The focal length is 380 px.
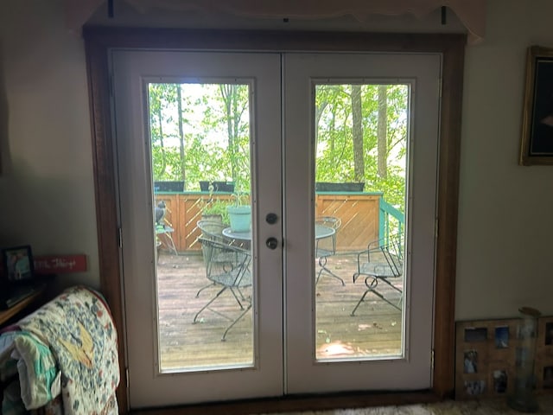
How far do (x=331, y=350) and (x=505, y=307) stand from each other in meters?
0.97

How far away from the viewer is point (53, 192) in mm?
1804

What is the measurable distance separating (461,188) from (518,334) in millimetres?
824

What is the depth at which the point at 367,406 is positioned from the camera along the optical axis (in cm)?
200

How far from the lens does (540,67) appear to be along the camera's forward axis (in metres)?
1.90

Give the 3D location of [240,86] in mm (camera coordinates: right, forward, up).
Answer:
(-174, 1857, 586)

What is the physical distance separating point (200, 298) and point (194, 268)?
16 cm

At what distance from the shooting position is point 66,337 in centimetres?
140

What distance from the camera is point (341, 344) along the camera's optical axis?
207cm

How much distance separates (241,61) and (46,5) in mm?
895

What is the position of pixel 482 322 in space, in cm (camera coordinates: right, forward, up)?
(110, 204, -61)

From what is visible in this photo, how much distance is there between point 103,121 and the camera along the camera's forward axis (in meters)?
1.77

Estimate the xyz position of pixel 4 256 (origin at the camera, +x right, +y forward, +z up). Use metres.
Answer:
(-1.16, 1.63, -0.21)

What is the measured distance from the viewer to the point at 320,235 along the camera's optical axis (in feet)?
6.50

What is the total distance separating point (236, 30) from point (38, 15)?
2.90ft

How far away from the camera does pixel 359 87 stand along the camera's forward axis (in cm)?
191

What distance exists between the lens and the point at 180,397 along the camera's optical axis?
1.99 m

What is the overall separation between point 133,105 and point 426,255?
1658mm
